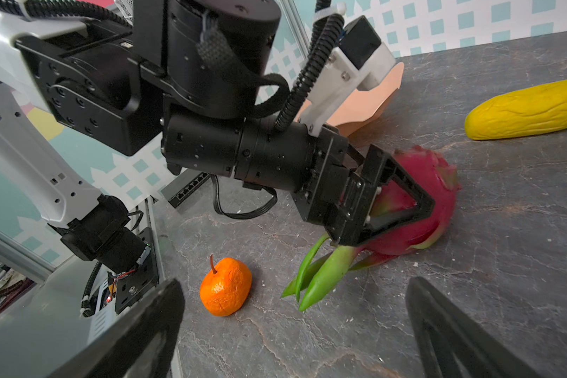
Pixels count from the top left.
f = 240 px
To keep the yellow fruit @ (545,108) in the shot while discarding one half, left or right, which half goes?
Left
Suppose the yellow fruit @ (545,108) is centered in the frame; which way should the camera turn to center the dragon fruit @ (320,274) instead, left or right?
Left
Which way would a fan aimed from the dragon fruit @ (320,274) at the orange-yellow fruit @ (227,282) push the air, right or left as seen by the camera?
Left
